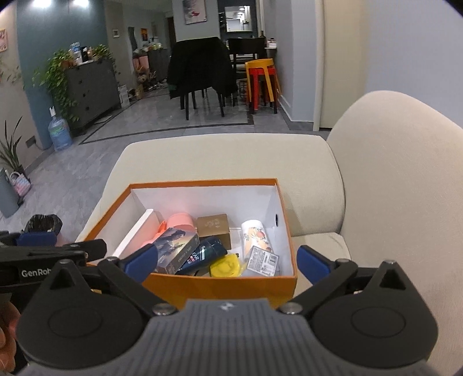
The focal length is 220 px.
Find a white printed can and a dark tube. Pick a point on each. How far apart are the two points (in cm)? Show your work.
White printed can: pixel (256, 237), depth ≈ 37.6 cm
Dark tube: pixel (205, 254), depth ≈ 32.3 cm
Difference across the image ≈ 8.5 cm
Depth difference = 37.6 - 32.3 = 5.3 cm
Straight-line distance = sqrt(difference across the image^2 + depth difference^2) = sqrt(8.5^2 + 5.3^2) = 10.0 cm
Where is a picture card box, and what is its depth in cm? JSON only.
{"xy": [176, 250], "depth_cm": 30.2}
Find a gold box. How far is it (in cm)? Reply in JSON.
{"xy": [214, 227], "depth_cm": 37.8}
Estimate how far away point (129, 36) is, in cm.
326.9
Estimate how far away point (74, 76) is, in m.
1.899
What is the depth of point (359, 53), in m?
1.277
